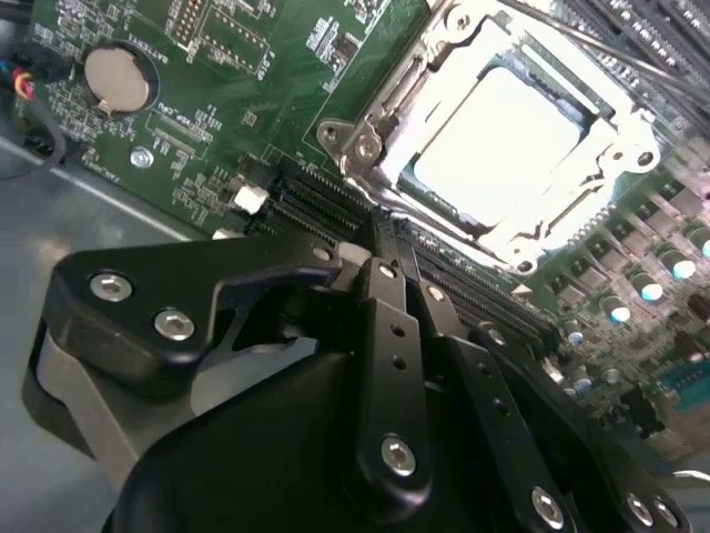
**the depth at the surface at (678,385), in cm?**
The surface at (678,385) sits about 20.7 cm away.

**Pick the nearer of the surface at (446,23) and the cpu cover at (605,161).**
Looks like the surface at (446,23).

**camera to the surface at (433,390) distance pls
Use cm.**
9.2 cm, roughly.

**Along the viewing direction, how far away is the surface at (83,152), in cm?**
I'd say 15.9 cm.

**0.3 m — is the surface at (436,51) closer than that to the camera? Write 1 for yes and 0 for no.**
1

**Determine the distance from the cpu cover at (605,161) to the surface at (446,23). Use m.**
About 0.070 m.

